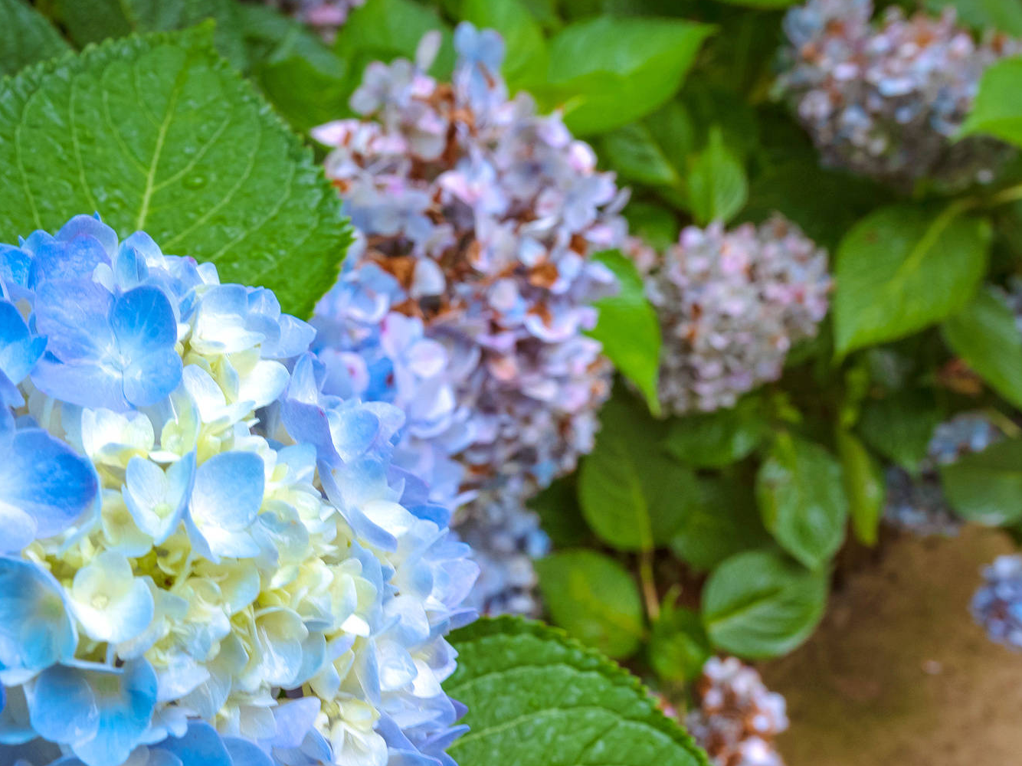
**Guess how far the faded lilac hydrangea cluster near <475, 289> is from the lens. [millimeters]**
373 millimeters

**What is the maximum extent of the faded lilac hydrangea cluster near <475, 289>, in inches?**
6.0 inches

